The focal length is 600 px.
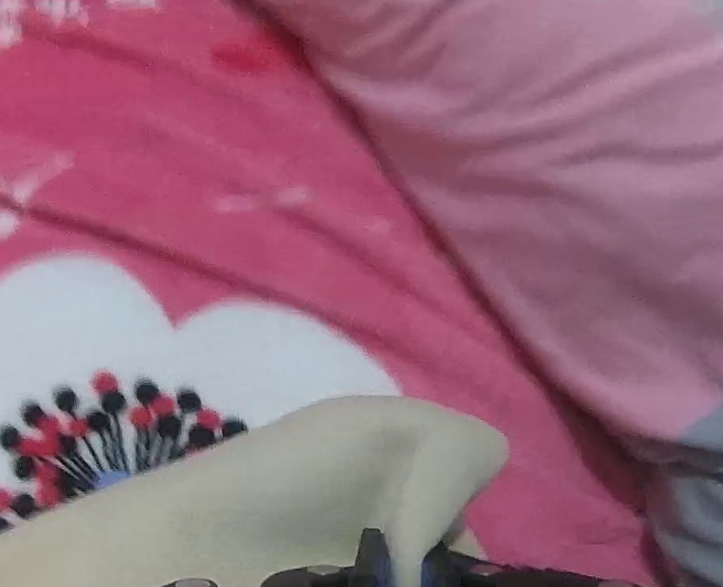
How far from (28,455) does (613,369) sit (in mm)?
240

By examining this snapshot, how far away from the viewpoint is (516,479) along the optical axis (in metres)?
0.248

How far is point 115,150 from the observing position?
27.6 cm

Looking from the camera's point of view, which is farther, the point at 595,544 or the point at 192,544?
the point at 595,544

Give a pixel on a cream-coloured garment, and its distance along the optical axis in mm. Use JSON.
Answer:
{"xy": [202, 520], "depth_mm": 137}

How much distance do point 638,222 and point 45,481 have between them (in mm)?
249

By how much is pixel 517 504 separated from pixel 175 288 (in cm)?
17.8

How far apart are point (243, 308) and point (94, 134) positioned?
12.7 centimetres

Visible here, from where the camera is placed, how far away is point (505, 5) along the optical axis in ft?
0.745

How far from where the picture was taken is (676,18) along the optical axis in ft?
0.636

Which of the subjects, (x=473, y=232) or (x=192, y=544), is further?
(x=473, y=232)

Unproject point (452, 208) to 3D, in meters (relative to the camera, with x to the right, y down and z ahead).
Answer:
(0.042, -0.041, 0.280)

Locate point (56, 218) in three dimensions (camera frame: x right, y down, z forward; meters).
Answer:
(-0.143, -0.040, 0.254)

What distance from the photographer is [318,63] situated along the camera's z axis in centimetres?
33.6

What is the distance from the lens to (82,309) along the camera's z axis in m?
0.239

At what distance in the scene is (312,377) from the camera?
25.0cm

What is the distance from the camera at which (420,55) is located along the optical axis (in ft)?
0.868

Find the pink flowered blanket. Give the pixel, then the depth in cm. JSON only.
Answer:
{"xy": [90, 191], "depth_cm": 26.1}

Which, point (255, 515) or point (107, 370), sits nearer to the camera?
point (255, 515)
